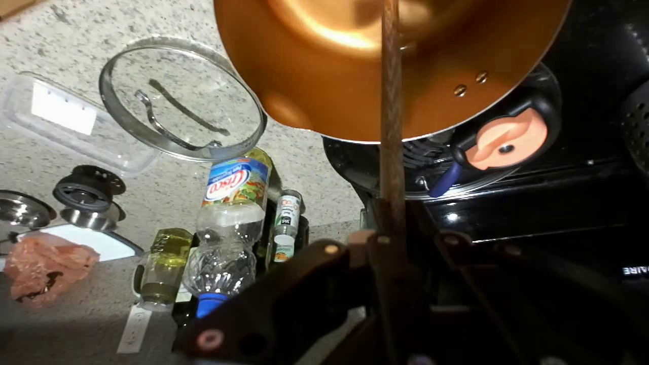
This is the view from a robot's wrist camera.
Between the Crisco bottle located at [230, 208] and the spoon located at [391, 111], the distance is 456 millimeters.
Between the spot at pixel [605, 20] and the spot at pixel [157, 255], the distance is 910 millimeters.
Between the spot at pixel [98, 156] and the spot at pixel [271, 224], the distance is 338 millimeters.
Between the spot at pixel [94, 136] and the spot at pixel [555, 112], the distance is 670 millimeters.
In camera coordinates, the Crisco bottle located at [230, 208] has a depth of 583 millimeters.
